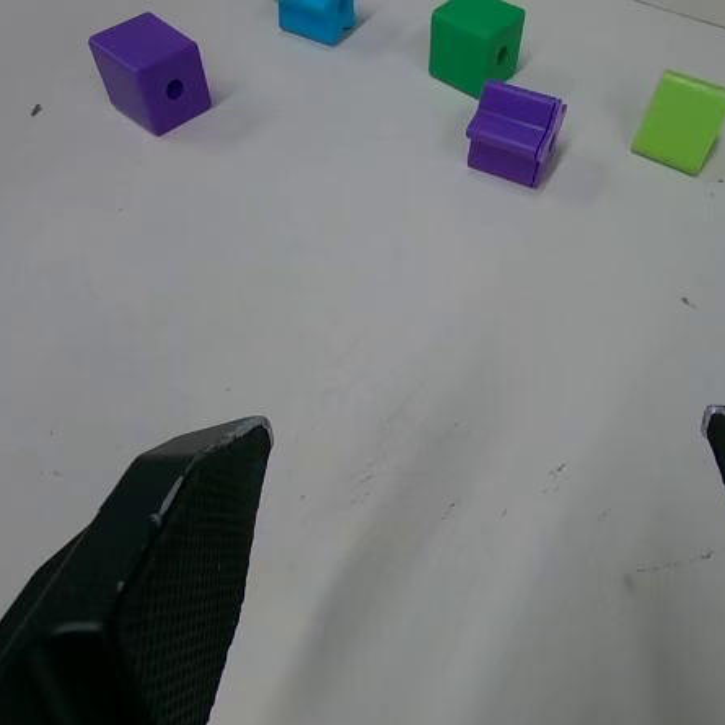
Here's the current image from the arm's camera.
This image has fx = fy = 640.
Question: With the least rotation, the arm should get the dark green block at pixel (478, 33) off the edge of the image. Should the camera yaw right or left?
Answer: left

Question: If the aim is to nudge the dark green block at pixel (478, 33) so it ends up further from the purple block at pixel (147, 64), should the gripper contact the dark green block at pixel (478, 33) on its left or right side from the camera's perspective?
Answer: left

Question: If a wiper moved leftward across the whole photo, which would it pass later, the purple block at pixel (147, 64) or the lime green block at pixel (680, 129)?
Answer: the purple block

